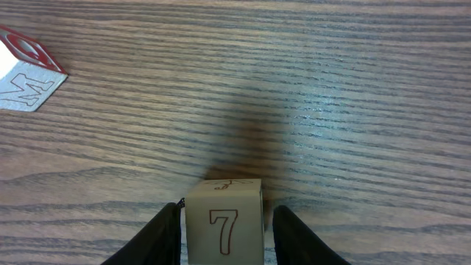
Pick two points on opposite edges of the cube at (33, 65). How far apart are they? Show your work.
Physical size ~ 3.9 cm
Opposite edges: (33, 40), (33, 110)
Size in pixels = 110 - 40 = 70 px
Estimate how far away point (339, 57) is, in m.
0.12
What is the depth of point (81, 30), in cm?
13.6
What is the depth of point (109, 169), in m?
0.13
